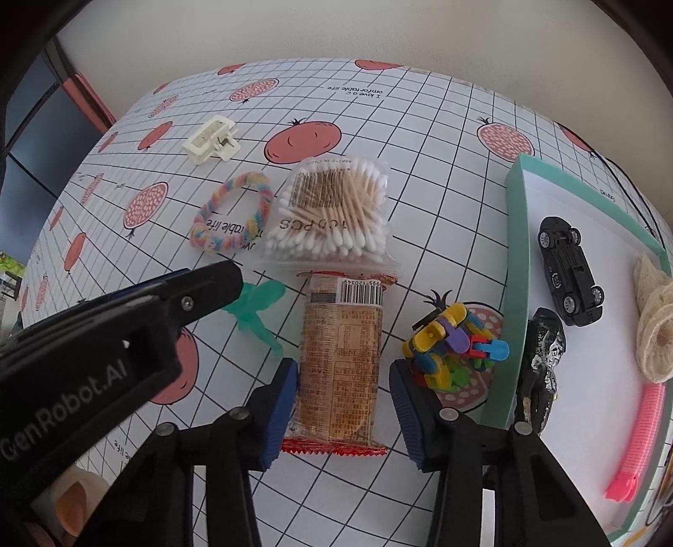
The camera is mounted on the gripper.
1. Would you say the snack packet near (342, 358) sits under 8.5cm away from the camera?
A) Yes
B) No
B)
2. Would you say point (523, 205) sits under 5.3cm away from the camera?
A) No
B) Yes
A)
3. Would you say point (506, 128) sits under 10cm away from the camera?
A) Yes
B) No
B)
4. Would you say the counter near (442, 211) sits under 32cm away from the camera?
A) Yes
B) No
A)
